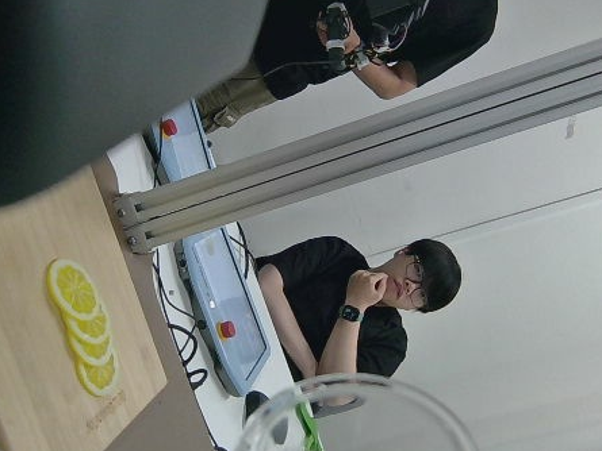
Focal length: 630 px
(1) What's the straight distance from pixel (359,146) over to pixel (456,208), in millimetres?
Solution: 1982
(2) What's the straight distance from pixel (330,303) over to pixel (157,444), in millimetres?
Solution: 1094
(3) What's the straight distance from pixel (406,4) over to pixel (94,373), in millimetres?
Solution: 936
(4) Pixel (330,303) and pixel (456,208): which one is nearer to the camera?
Solution: pixel (330,303)
(5) Ranking pixel (94,373) and pixel (157,444) by distance from the camera, which comes out farther?
Solution: pixel (157,444)
